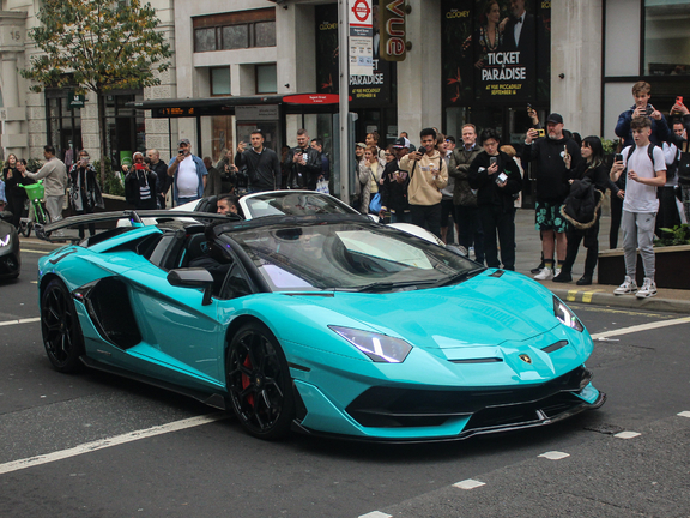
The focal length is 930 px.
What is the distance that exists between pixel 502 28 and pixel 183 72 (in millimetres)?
11573

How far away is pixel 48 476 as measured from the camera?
5015 mm

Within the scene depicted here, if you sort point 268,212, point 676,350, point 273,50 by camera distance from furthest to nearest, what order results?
point 273,50 → point 268,212 → point 676,350

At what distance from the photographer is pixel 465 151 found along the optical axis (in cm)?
1240

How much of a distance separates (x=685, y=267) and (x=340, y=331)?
22.0ft

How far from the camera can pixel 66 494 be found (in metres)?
4.71

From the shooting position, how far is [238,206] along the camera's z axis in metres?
10.9

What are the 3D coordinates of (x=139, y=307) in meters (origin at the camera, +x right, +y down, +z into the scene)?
(-1.48, 0.35, 6.67)

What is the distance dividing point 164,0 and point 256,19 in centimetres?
392

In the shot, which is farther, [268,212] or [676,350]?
[268,212]

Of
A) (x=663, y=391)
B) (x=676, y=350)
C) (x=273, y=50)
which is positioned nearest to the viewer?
(x=663, y=391)

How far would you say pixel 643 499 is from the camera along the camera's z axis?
4.32m

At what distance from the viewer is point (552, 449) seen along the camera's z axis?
5.10 metres

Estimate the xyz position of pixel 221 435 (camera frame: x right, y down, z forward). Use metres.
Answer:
(-0.76, 1.08, 5.67)

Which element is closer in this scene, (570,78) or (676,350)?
(676,350)

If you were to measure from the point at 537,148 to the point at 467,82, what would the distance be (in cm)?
1150

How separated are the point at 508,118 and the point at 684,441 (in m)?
17.6

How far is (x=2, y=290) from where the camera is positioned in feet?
41.5

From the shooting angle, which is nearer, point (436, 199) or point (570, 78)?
point (436, 199)

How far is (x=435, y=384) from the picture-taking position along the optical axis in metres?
4.86

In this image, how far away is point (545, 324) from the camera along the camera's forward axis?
5525mm

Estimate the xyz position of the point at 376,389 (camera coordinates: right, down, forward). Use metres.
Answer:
(0.17, 0.68, 4.89)

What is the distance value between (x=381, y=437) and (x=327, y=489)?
0.46m
